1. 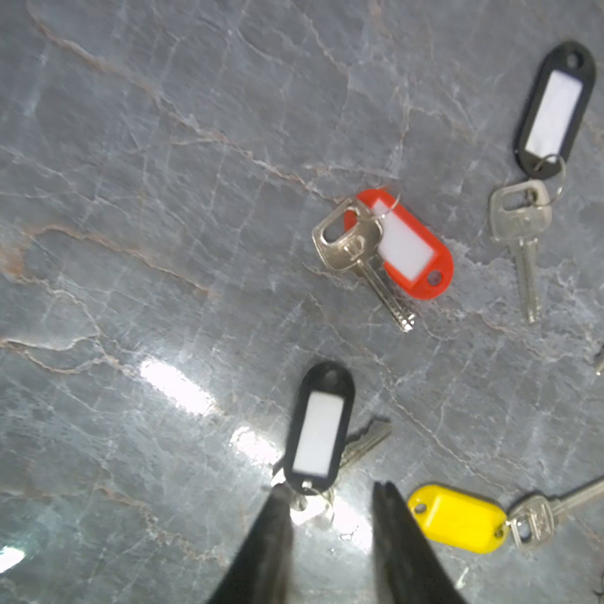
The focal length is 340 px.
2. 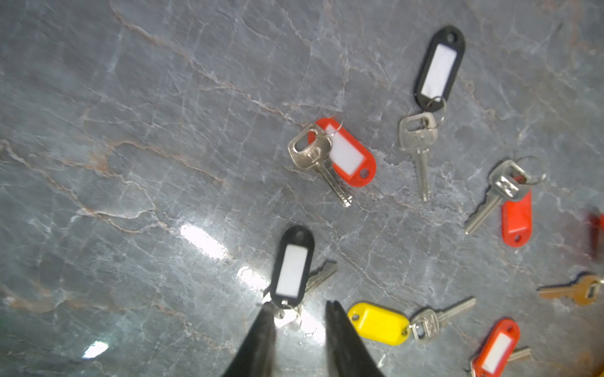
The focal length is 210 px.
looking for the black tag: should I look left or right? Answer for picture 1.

right

